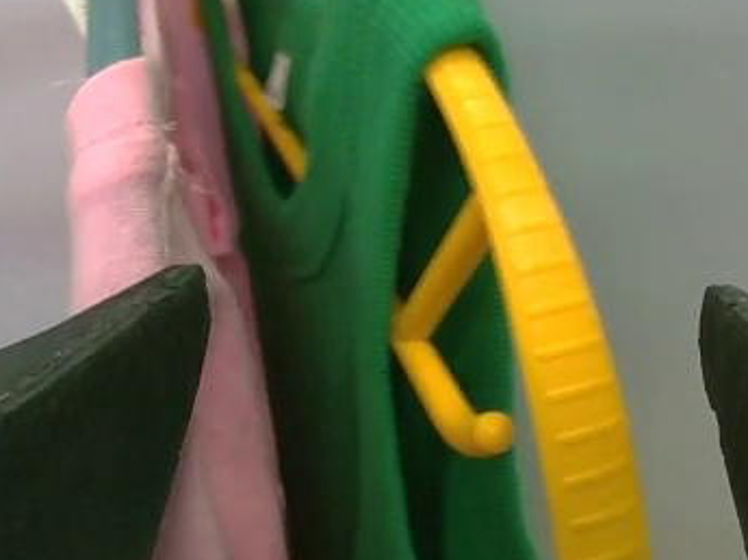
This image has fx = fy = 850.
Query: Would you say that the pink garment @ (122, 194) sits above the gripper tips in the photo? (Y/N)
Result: Y
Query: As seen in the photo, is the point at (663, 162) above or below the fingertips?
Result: above
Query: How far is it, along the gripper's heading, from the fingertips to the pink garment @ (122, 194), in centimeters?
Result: 1.2
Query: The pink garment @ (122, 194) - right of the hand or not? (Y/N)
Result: N
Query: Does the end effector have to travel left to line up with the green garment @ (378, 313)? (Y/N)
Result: Y
